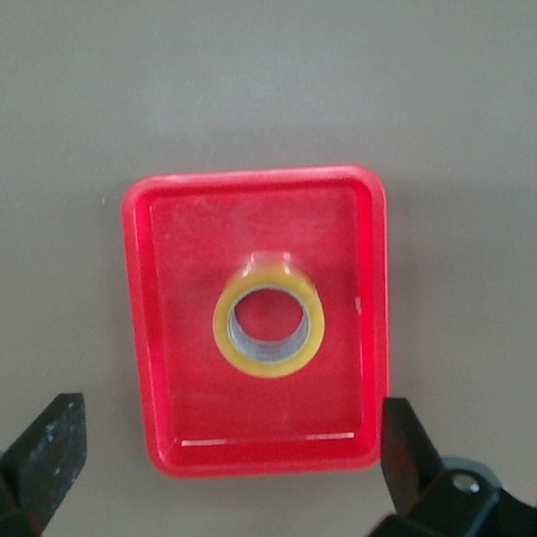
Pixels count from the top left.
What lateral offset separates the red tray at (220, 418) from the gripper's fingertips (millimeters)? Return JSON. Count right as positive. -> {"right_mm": -44}
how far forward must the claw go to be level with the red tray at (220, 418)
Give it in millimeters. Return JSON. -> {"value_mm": 391}
